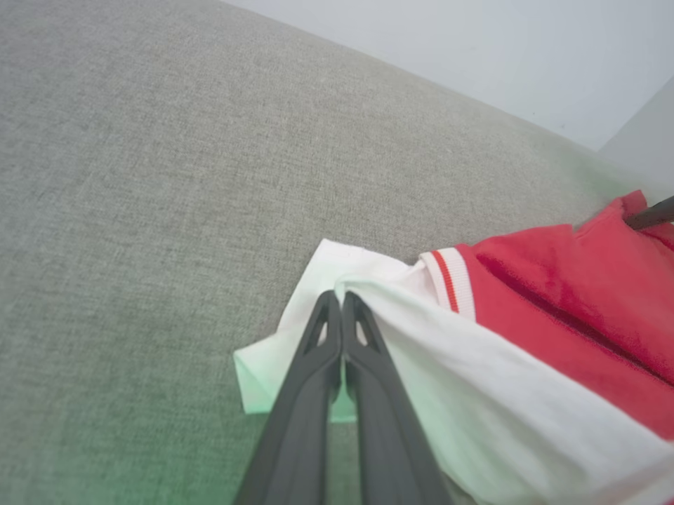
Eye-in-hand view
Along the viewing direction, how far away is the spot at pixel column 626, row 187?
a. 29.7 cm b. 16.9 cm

a.

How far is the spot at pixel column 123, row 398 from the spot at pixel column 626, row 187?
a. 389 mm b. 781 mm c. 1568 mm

a.

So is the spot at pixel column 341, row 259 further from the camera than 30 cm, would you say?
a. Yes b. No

b.

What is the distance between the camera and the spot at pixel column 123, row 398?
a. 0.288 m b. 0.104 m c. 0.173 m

b.

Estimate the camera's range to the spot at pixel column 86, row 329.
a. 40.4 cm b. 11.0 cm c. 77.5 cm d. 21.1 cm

b.

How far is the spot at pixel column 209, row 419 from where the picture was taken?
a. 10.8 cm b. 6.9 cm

a.

